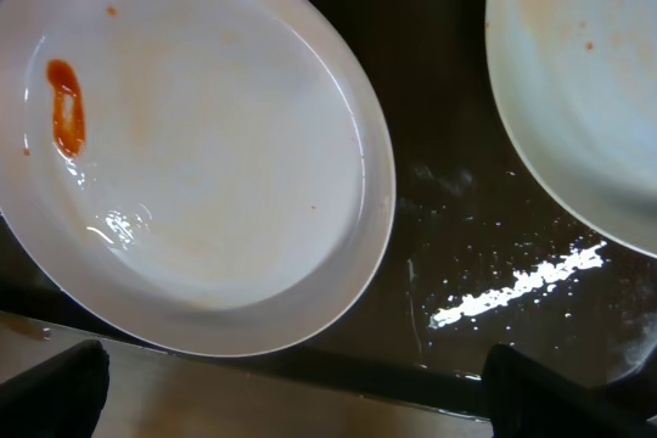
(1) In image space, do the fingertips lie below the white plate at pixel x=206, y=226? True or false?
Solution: true
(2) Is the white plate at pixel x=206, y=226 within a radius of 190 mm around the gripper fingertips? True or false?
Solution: true
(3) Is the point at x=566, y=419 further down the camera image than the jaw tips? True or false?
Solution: true
